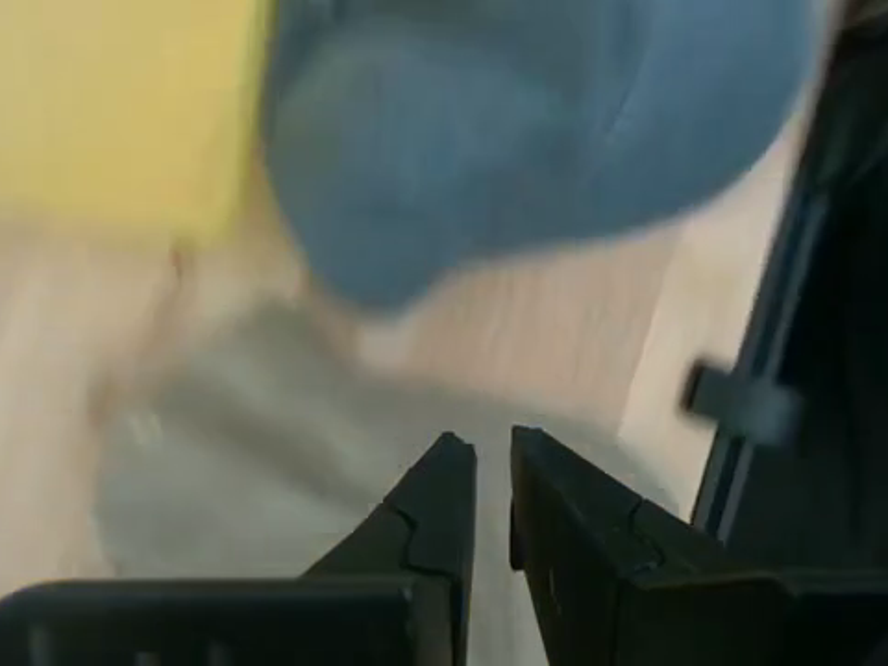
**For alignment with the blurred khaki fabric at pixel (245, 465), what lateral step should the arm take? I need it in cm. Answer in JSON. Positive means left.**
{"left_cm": 8.2}

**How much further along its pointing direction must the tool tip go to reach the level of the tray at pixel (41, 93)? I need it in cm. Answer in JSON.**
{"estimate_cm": 13.2}

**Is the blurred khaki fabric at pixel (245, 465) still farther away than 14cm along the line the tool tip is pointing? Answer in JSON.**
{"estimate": false}

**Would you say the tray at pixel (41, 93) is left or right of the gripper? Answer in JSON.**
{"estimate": "left"}

